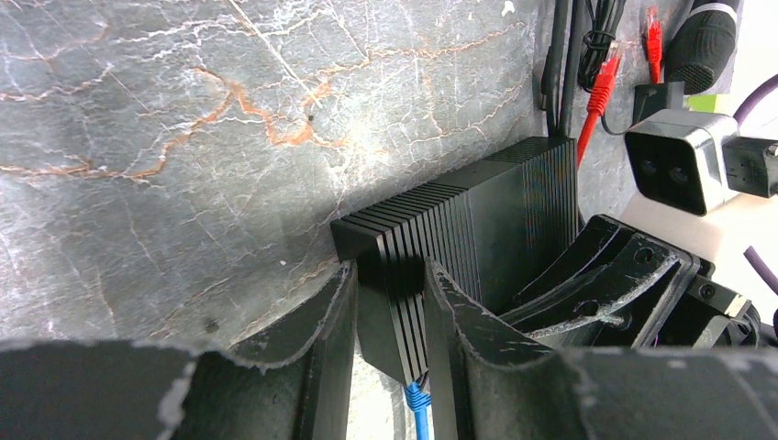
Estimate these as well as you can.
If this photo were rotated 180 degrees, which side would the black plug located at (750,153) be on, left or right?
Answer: left
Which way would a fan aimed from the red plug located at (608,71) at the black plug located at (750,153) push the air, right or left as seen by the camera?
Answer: right
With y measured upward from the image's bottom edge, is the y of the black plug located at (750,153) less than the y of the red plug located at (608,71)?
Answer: yes
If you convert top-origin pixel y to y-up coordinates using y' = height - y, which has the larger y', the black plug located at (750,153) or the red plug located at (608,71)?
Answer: the red plug
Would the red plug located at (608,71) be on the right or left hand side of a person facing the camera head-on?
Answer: left
